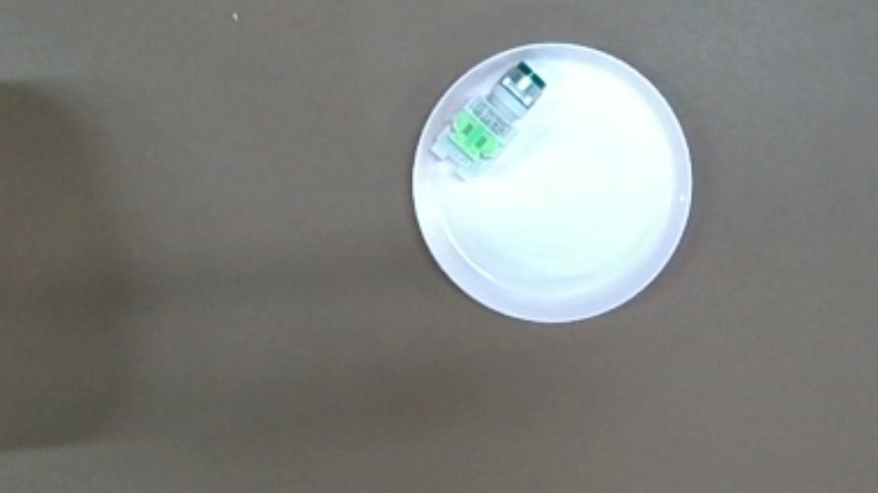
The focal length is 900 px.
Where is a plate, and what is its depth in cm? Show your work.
Pixel: (591, 245)
Opposite edges: (411, 184), (692, 184)
Span in pixels = 692 - 411 = 281 px
True span ≈ 18.7 cm
Depth = focal length × true span / span in pixels = 900 × 18.7 / 281 = 59.9 cm
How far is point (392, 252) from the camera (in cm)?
61.4
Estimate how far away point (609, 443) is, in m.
0.629
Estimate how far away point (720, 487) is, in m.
0.631
